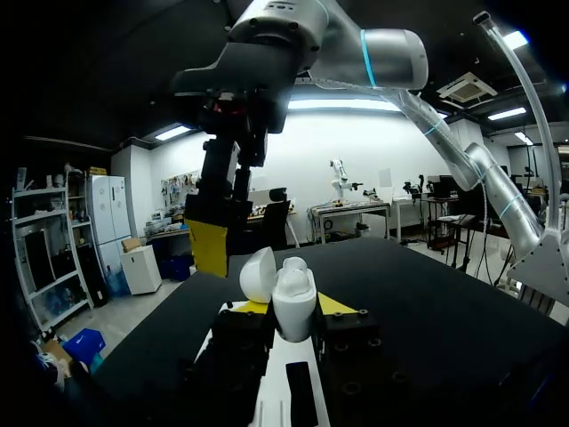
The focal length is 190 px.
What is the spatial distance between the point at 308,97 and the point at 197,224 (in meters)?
3.105

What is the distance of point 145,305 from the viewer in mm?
1545

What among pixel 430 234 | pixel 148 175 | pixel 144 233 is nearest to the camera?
pixel 430 234

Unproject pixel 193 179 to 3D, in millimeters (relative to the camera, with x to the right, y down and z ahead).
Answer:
(-1890, -813, 2967)

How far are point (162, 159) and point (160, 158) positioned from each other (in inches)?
2.55

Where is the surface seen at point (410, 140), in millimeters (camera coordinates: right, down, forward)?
(2259, -1682, 2995)

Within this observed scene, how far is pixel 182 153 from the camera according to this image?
2.931 m

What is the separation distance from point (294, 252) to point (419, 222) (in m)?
3.494

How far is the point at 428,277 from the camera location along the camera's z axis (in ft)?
1.047

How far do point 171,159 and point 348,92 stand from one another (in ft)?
11.530

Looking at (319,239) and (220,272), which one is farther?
(319,239)

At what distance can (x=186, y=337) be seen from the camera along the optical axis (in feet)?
0.747

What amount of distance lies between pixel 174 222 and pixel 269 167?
1998 mm

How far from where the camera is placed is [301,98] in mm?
2437

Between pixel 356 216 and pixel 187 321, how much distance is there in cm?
313.8

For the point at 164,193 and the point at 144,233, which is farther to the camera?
the point at 164,193

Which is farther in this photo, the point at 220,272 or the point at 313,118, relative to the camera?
the point at 313,118

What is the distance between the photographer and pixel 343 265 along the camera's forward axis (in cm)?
48.7

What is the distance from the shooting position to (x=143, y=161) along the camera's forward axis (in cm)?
268.7

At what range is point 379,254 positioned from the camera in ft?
1.697

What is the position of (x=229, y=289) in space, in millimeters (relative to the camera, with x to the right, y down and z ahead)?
(-163, 158, 413)

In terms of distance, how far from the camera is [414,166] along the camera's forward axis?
9.972 feet

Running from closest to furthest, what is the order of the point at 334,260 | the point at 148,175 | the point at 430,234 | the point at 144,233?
the point at 334,260
the point at 430,234
the point at 144,233
the point at 148,175
